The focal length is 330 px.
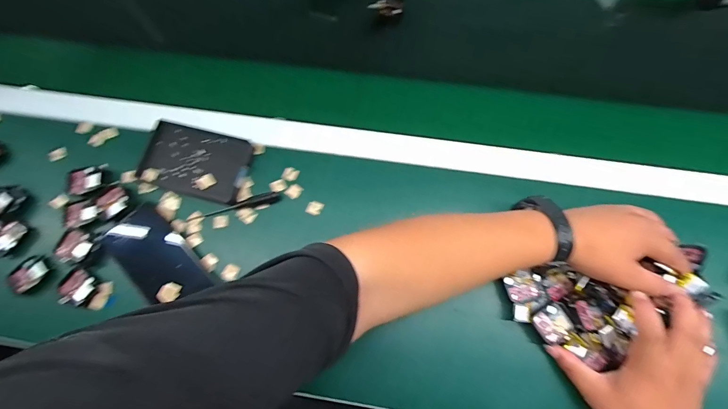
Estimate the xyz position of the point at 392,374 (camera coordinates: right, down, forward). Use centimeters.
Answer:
(3.9, 23.0, 44.9)

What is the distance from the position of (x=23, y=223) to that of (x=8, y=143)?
0.454 ft

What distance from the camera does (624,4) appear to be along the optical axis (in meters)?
0.85

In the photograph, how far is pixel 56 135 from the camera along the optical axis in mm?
475

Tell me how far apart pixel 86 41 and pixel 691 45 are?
1519 millimetres

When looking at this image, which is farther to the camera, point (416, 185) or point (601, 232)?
point (416, 185)

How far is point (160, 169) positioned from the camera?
0.45 metres

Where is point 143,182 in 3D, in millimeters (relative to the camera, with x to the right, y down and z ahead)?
(-299, -30, 452)

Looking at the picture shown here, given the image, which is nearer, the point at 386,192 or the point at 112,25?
the point at 386,192

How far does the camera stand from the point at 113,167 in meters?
0.47

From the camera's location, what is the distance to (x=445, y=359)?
17.60 inches

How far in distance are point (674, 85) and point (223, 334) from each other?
1.32 m

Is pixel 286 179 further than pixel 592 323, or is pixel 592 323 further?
pixel 286 179

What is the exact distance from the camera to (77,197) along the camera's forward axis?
0.44 metres

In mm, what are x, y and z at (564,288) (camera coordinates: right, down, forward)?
(238, 100, 397)

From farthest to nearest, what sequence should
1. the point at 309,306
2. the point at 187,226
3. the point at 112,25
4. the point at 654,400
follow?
the point at 112,25, the point at 187,226, the point at 654,400, the point at 309,306

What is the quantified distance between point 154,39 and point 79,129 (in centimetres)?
77.1

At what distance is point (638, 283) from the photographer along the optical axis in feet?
1.12

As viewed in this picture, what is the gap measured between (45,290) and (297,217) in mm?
325

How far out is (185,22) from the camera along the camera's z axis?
1198 millimetres

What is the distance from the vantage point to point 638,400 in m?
0.33

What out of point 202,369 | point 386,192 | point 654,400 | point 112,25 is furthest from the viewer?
point 112,25

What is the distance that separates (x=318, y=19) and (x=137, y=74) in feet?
2.09
